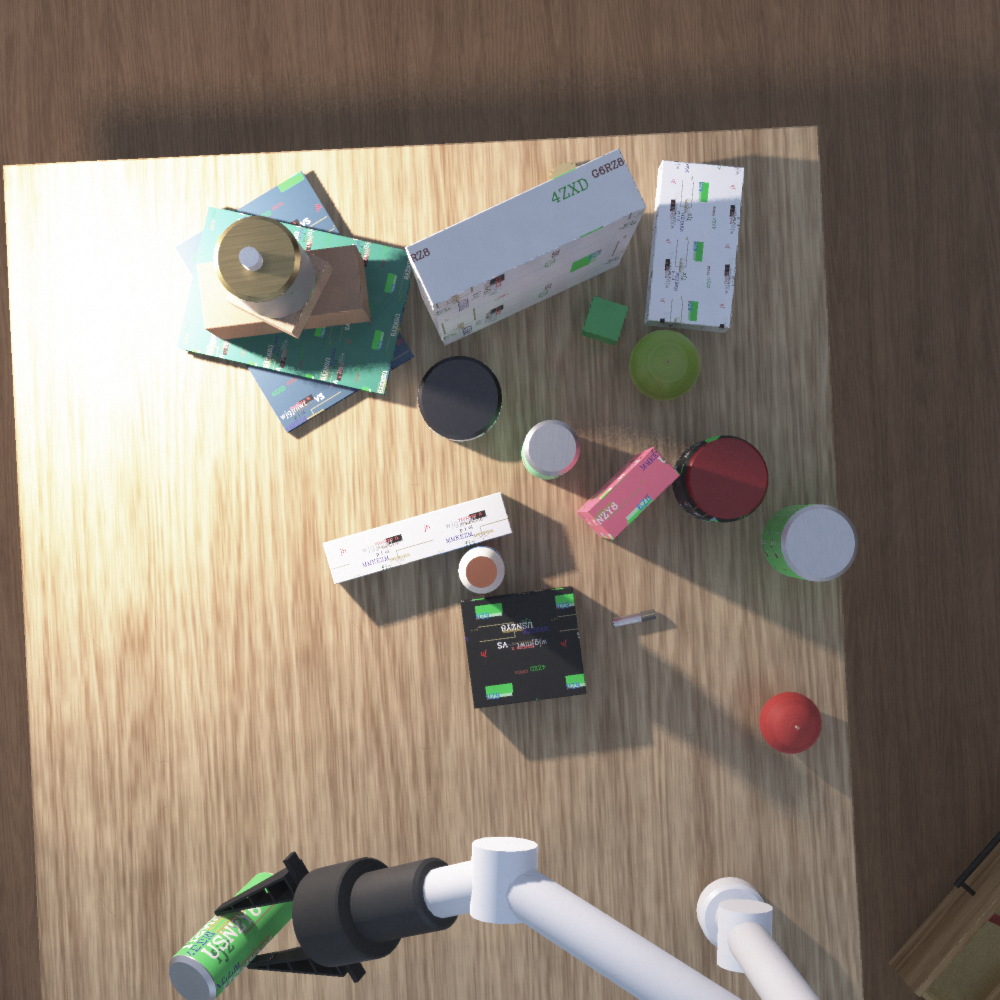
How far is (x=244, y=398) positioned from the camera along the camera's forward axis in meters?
1.516

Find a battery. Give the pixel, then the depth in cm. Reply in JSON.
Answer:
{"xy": [633, 618], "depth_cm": 150.4}

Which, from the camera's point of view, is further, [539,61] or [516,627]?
[539,61]

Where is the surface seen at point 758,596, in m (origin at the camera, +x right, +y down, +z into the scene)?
(0.266, 0.099, 1.515)

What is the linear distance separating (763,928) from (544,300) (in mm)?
654

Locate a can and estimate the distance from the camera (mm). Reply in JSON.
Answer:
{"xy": [460, 398], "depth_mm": 1482}

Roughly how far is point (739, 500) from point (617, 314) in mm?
228

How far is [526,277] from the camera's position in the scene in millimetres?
1312

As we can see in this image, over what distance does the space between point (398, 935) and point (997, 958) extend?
5.121 feet

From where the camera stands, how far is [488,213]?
1.230m

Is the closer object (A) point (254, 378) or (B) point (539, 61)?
(A) point (254, 378)

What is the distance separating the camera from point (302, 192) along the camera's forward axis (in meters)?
1.507

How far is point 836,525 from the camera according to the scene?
140.6 centimetres

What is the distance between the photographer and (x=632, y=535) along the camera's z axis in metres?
1.516

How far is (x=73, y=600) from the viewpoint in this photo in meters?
1.513

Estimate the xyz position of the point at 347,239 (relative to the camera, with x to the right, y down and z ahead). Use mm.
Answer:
(-155, -264, 1493)

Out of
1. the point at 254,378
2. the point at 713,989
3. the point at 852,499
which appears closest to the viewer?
the point at 713,989

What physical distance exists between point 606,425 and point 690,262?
0.185 meters

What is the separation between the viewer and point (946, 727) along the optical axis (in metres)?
2.442
